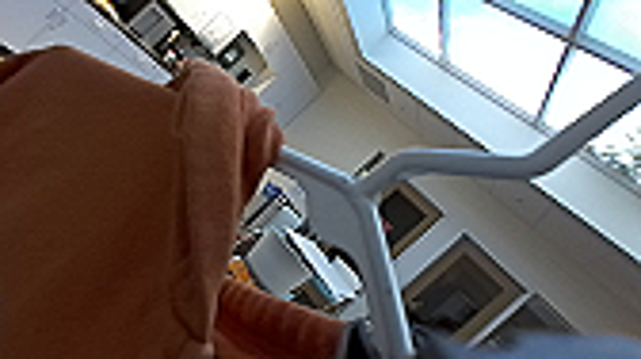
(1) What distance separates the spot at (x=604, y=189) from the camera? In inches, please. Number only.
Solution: 120.8
